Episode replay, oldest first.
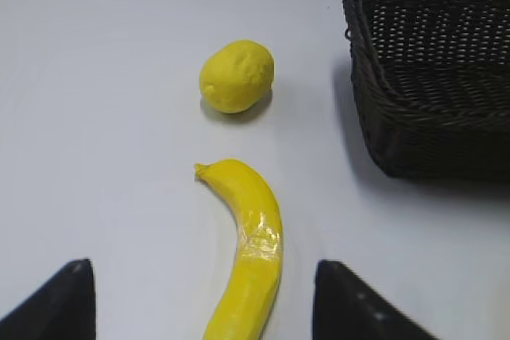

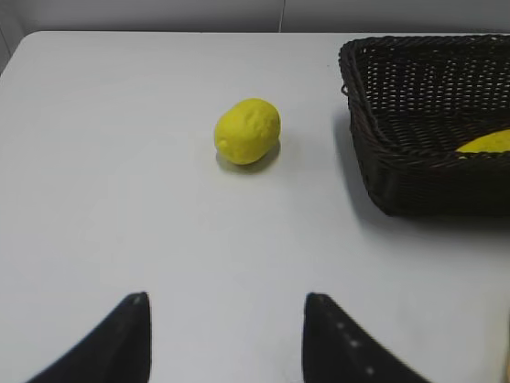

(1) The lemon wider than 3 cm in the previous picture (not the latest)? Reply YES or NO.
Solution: YES
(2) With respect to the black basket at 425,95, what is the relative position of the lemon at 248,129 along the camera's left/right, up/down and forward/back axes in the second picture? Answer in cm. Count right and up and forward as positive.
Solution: -20.1, -4.7, -6.3
